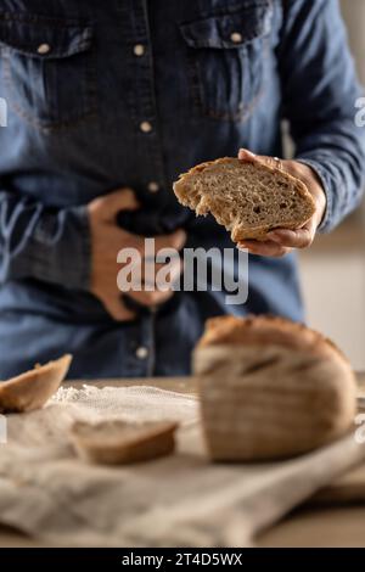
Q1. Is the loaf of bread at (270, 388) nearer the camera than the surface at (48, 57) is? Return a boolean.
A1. True

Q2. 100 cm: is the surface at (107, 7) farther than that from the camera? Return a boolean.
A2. True

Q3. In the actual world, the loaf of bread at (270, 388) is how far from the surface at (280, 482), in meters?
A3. Straight line: 0.078 m.

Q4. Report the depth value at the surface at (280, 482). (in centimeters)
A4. Estimated at 118.7 cm.

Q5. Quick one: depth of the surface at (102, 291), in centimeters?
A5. Maybe 177.6 cm.

